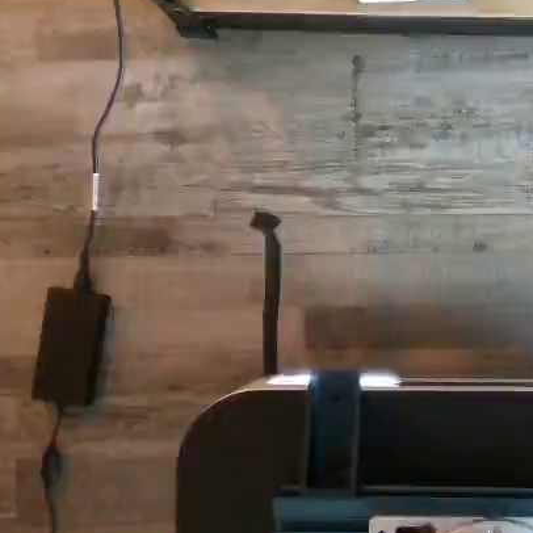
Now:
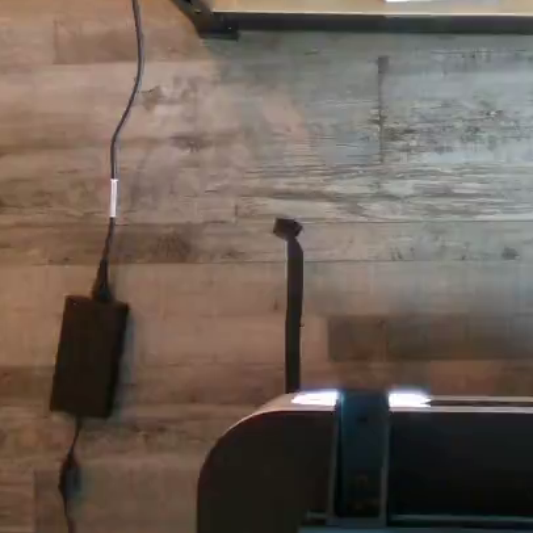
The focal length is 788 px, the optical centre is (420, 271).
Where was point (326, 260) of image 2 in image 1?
[303, 252]
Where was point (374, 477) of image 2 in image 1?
[346, 451]
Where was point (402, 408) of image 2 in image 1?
[373, 388]
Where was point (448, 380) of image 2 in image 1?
[422, 366]
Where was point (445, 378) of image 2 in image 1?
[421, 366]
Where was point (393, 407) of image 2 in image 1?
[364, 387]
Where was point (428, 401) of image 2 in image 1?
[399, 382]
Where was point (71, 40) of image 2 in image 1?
[53, 38]
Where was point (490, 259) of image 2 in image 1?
[462, 251]
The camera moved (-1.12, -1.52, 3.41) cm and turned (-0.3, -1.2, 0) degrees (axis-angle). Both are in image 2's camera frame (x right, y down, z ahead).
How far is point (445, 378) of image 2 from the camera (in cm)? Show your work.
In image 1: (421, 366)
Lens distortion: small
With the camera's turn undone = (421, 366) rotated by (0.3, 1.2, 0) degrees = (438, 362)
Parallax in y = 362 - 378 = -16 px
Pixels from centre = 362 - 271 = 91 px
Depth = (focal length * move down - pixels from centre * move ahead) / parallax = (788 * (-1.52) - 91 * 3.41) / (-16) = (-1197.76 - 310.31) / (-16) = -1508.07 / (-16) = 94.3 cm
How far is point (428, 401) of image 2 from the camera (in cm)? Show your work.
In image 1: (399, 382)
Lens distortion: small
With the camera's turn undone = (399, 382) rotated by (0.3, 1.2, 0) degrees = (416, 378)
Parallax in y = 378 - 401 = -23 px
Pixels from centre = 378 - 271 = 107 px
Depth = (focal length * move down - pixels from centre * move ahead) / parallax = (788 * (-1.52) - 107 * 3.41) / (-23) = (-1197.76 - 364.87) / (-23) = -1562.63 / (-23) = 67.9 cm
